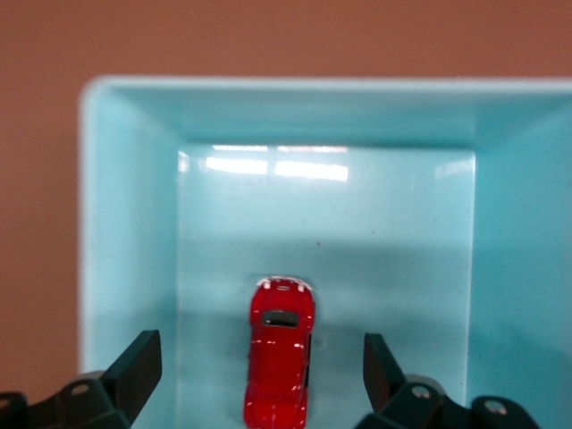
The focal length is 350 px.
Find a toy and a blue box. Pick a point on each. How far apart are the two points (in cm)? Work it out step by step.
Toy: pixel (282, 307), depth ≈ 23.4 cm
Blue box: pixel (414, 197), depth ≈ 25.5 cm
Offset in the image plane ≈ 12.3 cm
Depth offset = 25.5 - 23.4 = 2.1 cm
Total distance = √(offset in the image plane² + depth offset²) = √(12.3² + 2.1²) = 12.5 cm
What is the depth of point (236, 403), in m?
0.27
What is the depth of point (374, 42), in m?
0.25
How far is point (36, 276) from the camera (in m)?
0.27
